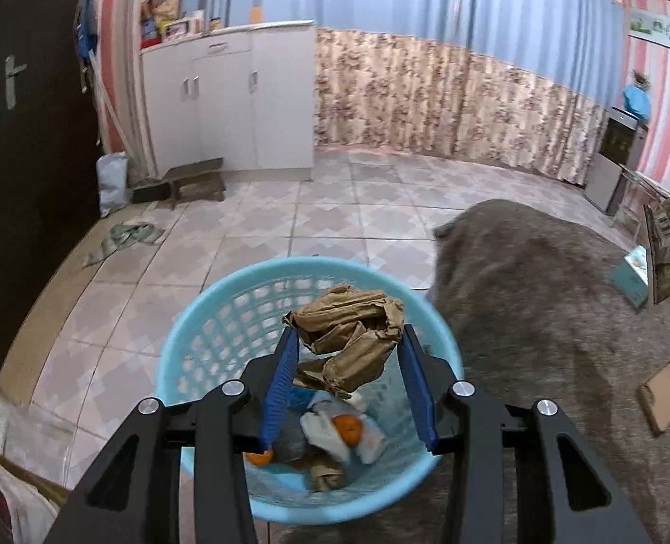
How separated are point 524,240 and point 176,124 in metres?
1.704

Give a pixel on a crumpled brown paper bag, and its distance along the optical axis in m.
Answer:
[347,335], 0.113 m

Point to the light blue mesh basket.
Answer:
[206, 320]

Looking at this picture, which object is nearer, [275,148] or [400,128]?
[275,148]

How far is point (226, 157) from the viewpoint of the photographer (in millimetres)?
1496

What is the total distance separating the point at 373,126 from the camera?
6.530 feet

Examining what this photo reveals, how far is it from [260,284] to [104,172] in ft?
5.392

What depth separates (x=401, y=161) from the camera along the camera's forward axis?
1.992 metres

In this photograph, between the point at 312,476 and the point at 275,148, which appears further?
the point at 275,148

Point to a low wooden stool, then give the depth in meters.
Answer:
[197, 184], 1.497 meters

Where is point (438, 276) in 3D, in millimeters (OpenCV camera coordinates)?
(174, 9, 473)

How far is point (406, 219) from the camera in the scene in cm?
136.7

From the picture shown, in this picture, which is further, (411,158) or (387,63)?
(411,158)

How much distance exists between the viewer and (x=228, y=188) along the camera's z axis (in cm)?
155.1

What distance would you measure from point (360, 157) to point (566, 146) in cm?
202.1

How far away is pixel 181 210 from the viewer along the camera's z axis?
1377 millimetres

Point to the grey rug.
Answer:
(536, 301)

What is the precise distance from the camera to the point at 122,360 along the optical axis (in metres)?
0.711

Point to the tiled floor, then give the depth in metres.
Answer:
(262, 226), 1.272 metres

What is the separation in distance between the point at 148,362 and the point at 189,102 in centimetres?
131.5

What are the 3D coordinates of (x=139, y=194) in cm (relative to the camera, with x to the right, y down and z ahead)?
(-117.9, -45.4, 141.5)

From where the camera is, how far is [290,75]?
4.021 feet
